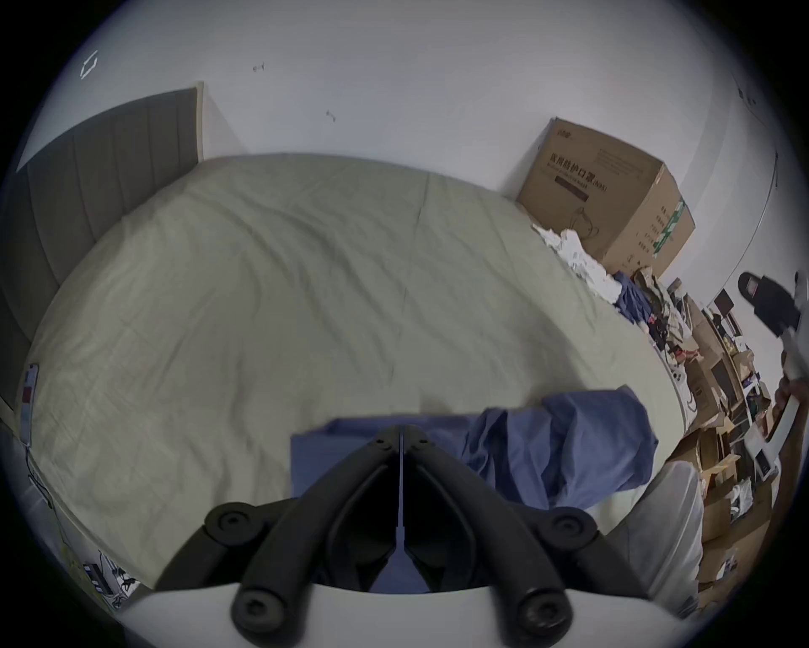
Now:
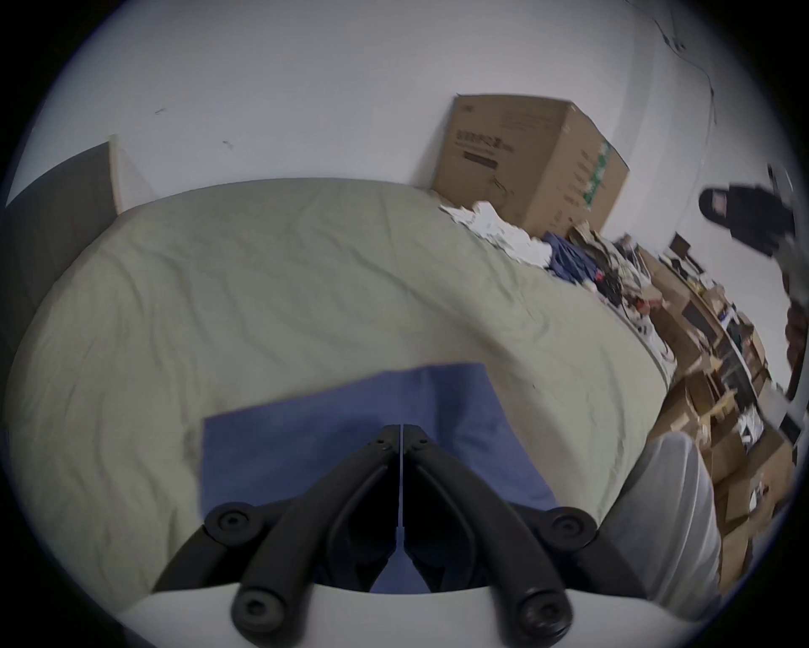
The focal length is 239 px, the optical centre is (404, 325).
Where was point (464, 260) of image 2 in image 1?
[560, 286]
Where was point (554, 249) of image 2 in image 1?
[623, 289]
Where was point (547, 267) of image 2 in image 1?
[615, 304]
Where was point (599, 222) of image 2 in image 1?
[660, 270]
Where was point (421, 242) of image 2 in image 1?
[528, 261]
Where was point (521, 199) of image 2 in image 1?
[604, 237]
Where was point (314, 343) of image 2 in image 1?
[479, 339]
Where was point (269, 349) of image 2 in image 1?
[446, 339]
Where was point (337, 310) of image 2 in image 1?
[487, 314]
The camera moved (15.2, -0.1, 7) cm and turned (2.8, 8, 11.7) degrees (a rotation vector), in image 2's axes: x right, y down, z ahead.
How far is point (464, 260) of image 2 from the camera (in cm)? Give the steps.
Match in image 1: (560, 286)
Lens distortion: too large to triangulate
Depth ≈ 46.7 cm
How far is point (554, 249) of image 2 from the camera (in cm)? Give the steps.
Match in image 1: (623, 289)
Lens distortion: too large to triangulate
Depth ≈ 57.1 cm
